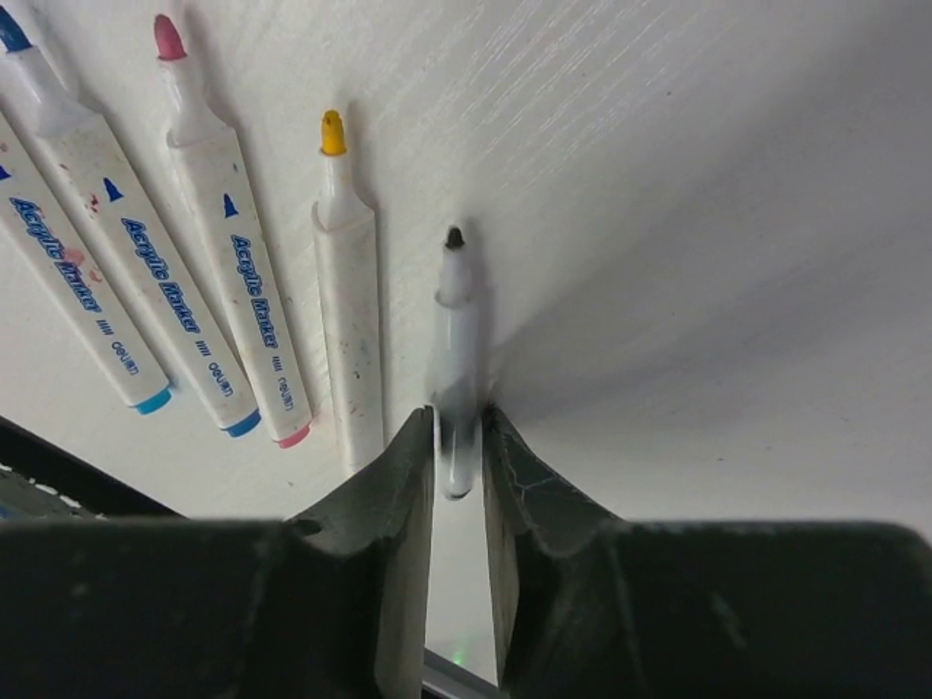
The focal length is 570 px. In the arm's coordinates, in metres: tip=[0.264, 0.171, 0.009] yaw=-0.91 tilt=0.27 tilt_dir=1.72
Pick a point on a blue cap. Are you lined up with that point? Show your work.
Blue cap: at (243, 425)
Spot straight below the gripper: (458, 415)
Gap right in the image ≈ -0.064 m
Gap up in the image ≈ -0.016 m
Image right, in the arm's axes = (cos(yaw), sin(yaw)) = (cos(-0.91), sin(-0.91)) = (0.614, -0.790)
Image up, in the arm's axes = (-sin(yaw), cos(yaw)) = (0.790, 0.614)
Move = gap right × image right + gap up × image up = -0.064 × (0.614, -0.790) + (-0.016) × (0.790, 0.614) = (-0.052, 0.041) m
Goal = tip + move = (0.264, 0.171) + (-0.052, 0.041) = (0.212, 0.212) m
Length of the move = √((-0.052)² + 0.041²) = 0.066 m
Lined up (within 0.02 m)? 0.066 ≥ 0.02, so no
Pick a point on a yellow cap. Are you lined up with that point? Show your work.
Yellow cap: at (331, 127)
Spot straight below the gripper: (458, 415)
Gap right in the image ≈ -0.021 m
Gap up in the image ≈ 0.076 m
Image right, in the arm's axes = (cos(yaw), sin(yaw)) = (cos(-0.91), sin(-0.91)) = (0.614, -0.790)
Image up, in the arm's axes = (-sin(yaw), cos(yaw)) = (0.790, 0.614)
Move = gap right × image right + gap up × image up = -0.021 × (0.614, -0.790) + 0.076 × (0.790, 0.614) = (0.047, 0.063) m
Goal = tip + move = (0.264, 0.171) + (0.047, 0.063) = (0.311, 0.234) m
Length of the move = √(0.047² + 0.063²) = 0.079 m
Lined up (within 0.02 m)? 0.079 ≥ 0.02, so no
